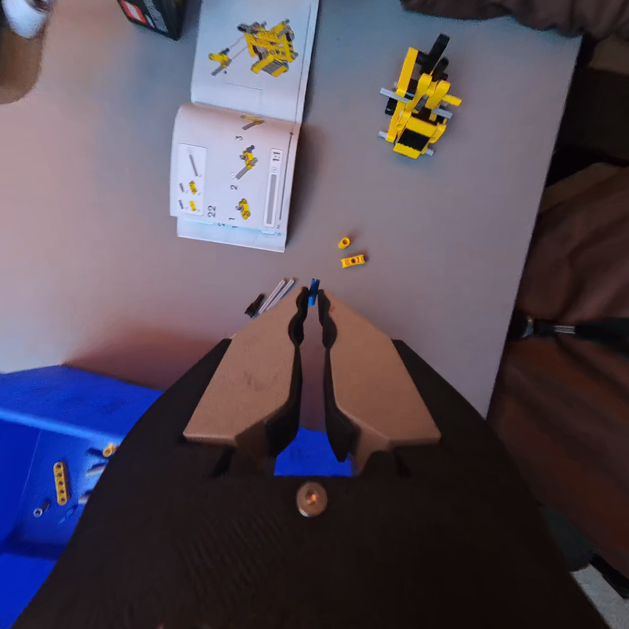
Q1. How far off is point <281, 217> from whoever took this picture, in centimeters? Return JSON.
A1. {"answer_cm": 23.5}

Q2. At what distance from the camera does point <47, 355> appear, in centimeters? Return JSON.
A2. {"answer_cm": 24.3}

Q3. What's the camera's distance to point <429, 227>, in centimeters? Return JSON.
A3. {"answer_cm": 26.7}

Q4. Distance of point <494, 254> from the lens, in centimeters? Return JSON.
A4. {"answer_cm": 27.3}

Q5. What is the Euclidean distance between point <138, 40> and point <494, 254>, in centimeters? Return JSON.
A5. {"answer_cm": 39.1}

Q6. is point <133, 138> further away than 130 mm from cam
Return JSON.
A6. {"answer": true}

